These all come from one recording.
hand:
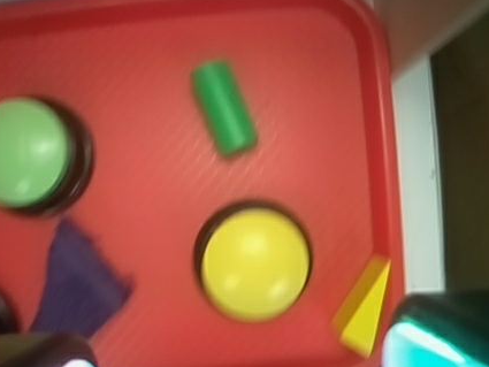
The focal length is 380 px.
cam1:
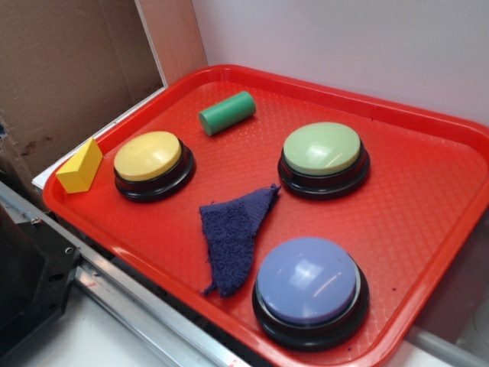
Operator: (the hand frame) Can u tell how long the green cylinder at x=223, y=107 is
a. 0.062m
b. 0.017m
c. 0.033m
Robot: a
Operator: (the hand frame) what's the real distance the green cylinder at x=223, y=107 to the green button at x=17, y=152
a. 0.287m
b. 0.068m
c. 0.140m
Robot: c
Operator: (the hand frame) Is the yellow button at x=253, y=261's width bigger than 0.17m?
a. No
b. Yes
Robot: a
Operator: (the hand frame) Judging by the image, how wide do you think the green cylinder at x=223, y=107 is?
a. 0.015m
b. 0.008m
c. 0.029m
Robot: c
